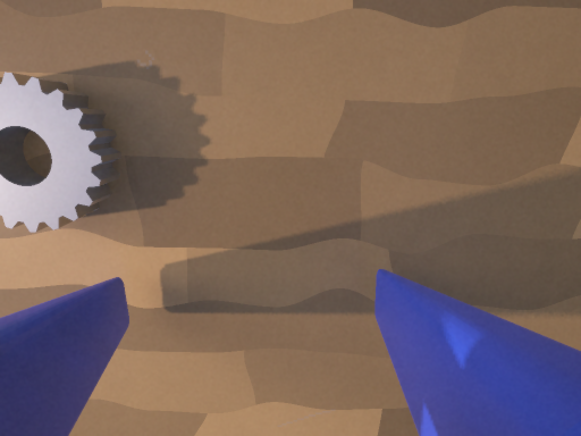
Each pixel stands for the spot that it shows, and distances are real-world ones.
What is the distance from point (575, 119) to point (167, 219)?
117mm

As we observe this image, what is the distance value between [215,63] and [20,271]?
84 millimetres

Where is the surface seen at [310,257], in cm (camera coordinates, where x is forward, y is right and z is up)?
(10.9, 0.6, -1.2)

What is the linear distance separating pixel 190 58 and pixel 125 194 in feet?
0.135

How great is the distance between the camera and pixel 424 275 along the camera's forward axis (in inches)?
4.38

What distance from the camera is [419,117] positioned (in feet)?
0.324

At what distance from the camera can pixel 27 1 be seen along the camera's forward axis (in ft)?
0.293

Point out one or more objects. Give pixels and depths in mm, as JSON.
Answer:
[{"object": "gear", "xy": [66, 149], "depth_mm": 87}]

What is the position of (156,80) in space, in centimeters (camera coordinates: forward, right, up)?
(9.5, -3.5, 3.6)

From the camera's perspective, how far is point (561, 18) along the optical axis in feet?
0.306

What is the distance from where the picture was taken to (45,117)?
0.280 feet

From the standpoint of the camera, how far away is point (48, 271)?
10.8 cm

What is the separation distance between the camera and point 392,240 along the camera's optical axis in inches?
4.25

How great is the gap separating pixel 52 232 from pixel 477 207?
0.404 feet

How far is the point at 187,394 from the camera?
12.0 centimetres
